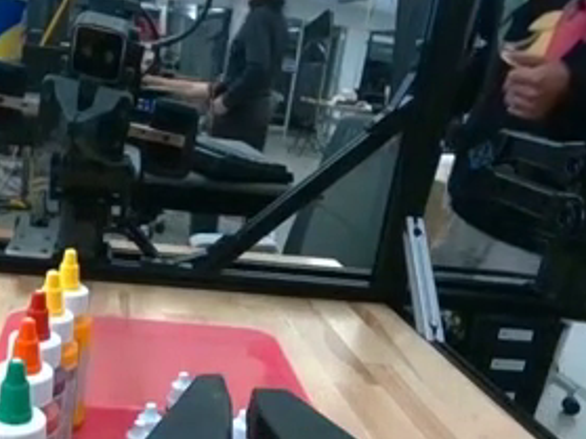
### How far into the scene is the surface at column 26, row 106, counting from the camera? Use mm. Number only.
566

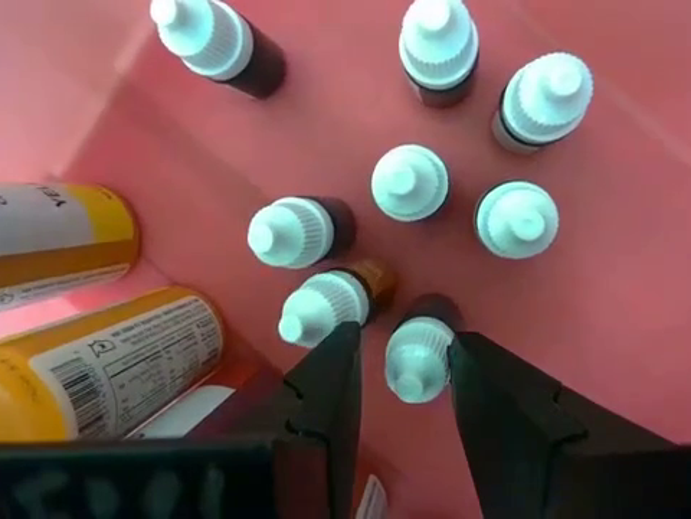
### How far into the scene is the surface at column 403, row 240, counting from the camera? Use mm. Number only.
142

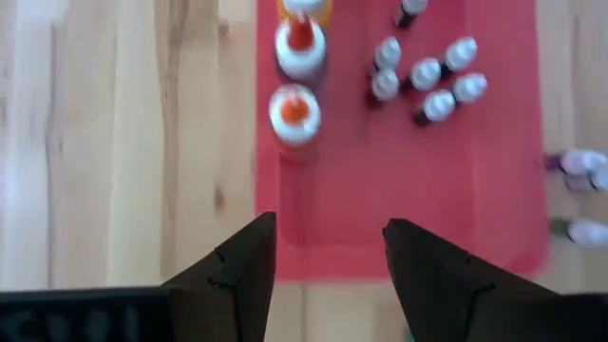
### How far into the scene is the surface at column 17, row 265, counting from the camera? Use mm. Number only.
266

